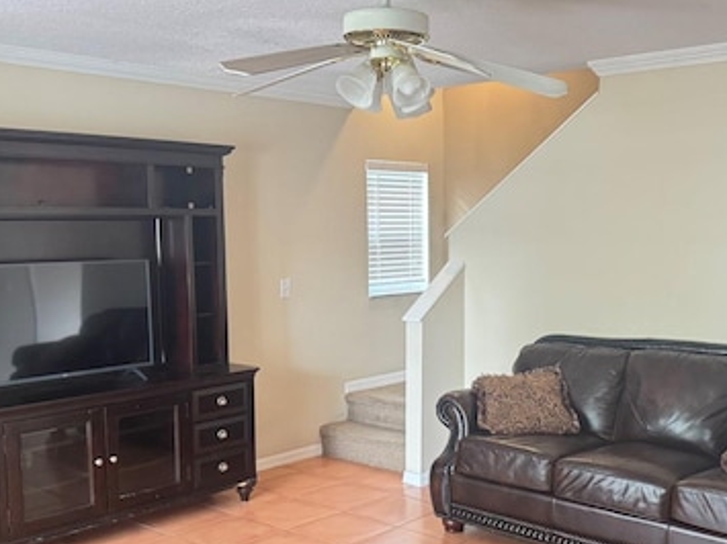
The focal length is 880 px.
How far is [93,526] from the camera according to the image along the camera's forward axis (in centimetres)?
442

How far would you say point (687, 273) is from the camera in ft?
14.9

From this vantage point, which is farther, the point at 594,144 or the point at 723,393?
the point at 594,144

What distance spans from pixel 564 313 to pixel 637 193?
0.83 meters

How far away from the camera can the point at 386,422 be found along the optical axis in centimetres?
597

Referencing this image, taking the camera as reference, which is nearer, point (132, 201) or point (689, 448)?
point (689, 448)

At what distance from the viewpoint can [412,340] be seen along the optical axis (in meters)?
5.27

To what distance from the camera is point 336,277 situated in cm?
617

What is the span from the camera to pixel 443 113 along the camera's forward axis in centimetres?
689

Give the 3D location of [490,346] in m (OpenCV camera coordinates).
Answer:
(0.80, 0.47, 5.47)

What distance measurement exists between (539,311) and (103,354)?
8.12ft

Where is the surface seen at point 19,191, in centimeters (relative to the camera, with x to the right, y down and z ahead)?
(-172, -40, 460)

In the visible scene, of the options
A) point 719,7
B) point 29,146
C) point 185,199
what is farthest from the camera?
point 185,199

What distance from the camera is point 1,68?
14.9ft

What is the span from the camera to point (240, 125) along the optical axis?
556 cm

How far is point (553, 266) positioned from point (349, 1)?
2.25 meters

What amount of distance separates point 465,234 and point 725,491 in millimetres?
2564

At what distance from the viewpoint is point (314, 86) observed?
5.65 meters

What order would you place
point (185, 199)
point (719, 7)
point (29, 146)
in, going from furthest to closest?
1. point (185, 199)
2. point (29, 146)
3. point (719, 7)

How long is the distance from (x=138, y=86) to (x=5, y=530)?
8.03 ft

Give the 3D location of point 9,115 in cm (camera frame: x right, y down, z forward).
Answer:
(-175, -77, 458)

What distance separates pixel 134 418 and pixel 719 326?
9.98 ft
